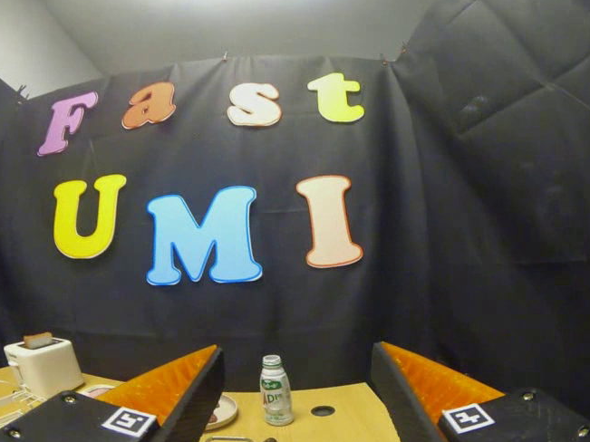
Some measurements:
What's the distance from my viewpoint to the point at x=444, y=305?

About 73.0 centimeters from the camera.

What's the distance from my viewpoint to the small plastic bottle located at x=275, y=390?

About 49.0 centimeters from the camera.

What's the distance from my viewpoint to the plate located at x=223, y=411?

About 54.6 centimeters from the camera.

What's the distance from my viewpoint to the point at x=198, y=328?

About 76.6 centimeters from the camera.

What's the distance from my viewpoint to the point at x=134, y=225?

About 84.3 centimeters from the camera.

